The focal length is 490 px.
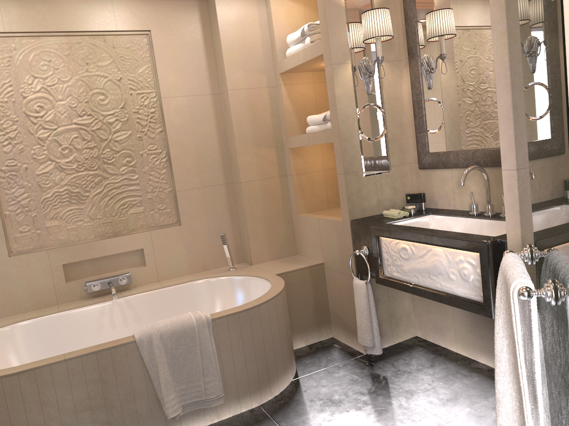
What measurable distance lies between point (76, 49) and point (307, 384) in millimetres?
2490

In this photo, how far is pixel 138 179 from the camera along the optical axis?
3325 mm

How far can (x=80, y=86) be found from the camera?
3.13 m

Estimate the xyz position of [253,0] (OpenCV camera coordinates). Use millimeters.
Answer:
(-214, -1479, 3420)

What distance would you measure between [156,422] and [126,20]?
2.45 m

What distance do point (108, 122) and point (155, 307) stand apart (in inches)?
49.0

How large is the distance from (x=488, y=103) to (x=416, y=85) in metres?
0.52

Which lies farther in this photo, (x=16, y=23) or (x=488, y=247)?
(x=16, y=23)

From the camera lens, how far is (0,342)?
2.80 meters

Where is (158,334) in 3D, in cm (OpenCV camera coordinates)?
(-59, 57, 231)

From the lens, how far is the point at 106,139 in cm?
322

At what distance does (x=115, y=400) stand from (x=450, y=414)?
156 cm

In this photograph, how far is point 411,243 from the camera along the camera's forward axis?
245 cm

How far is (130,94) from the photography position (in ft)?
10.7

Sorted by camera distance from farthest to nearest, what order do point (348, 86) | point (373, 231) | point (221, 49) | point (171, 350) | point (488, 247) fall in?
point (221, 49)
point (348, 86)
point (373, 231)
point (171, 350)
point (488, 247)

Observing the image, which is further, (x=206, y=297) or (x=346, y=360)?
(x=206, y=297)

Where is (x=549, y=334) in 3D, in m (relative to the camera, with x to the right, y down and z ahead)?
(0.75, 0.34, 1.39)

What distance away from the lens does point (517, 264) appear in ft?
4.14

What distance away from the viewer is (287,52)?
11.0 ft

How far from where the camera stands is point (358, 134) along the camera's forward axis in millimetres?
2961

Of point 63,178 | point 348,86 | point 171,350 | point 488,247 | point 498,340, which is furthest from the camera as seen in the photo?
point 63,178

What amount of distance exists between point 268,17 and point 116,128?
1305 mm

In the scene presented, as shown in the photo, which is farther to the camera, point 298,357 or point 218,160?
point 218,160
